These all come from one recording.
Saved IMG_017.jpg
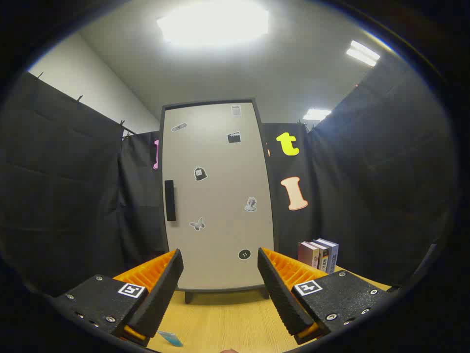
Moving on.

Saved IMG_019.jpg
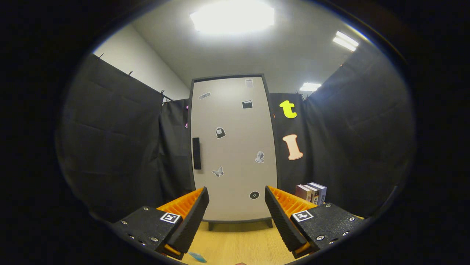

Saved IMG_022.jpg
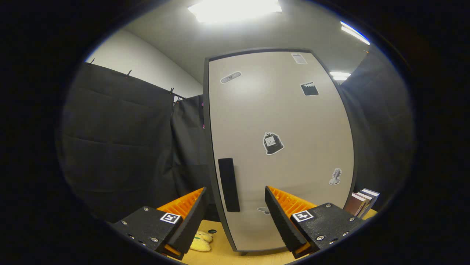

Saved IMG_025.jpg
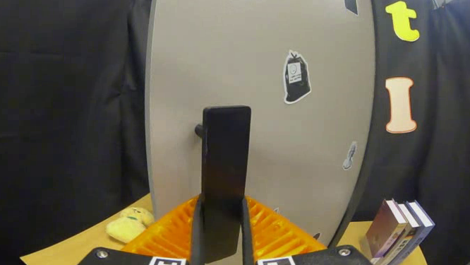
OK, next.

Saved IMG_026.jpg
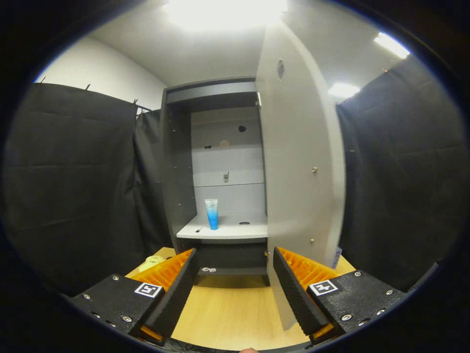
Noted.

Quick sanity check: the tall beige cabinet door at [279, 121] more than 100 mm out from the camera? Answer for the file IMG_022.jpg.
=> Yes.
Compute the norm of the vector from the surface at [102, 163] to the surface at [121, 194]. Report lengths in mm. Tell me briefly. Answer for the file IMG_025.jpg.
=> Straight line: 248 mm.
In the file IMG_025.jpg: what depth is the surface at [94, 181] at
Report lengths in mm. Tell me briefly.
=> Close to 1043 mm.
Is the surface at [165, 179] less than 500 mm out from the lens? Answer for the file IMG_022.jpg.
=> No.
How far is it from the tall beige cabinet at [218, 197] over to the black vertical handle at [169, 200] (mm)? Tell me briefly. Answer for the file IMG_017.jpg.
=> I get 151 mm.
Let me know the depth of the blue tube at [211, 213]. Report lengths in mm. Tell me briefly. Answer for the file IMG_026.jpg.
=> Estimated at 563 mm.
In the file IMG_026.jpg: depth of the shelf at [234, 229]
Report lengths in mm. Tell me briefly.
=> Somewhere near 551 mm.
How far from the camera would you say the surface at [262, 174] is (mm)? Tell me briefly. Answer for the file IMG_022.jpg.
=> I'd estimate 233 mm.
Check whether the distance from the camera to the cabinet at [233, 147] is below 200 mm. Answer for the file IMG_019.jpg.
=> No.
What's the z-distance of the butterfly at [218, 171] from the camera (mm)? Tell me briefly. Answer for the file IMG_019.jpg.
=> Approximately 457 mm.
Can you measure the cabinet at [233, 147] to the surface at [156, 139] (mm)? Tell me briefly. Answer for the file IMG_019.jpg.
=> Estimated: 1216 mm.
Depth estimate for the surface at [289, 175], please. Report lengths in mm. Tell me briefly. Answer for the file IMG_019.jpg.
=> 1192 mm from the camera.
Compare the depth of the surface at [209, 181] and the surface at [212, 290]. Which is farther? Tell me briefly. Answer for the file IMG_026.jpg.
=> the surface at [209, 181]
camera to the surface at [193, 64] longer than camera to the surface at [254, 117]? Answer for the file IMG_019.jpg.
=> Yes.
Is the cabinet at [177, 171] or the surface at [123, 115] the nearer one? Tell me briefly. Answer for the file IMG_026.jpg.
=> The cabinet at [177, 171] is closest.
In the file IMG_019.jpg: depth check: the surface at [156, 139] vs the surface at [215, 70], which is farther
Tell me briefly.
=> The surface at [215, 70] is the more distant one.
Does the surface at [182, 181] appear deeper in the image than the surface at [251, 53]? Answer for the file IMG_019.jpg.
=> No.
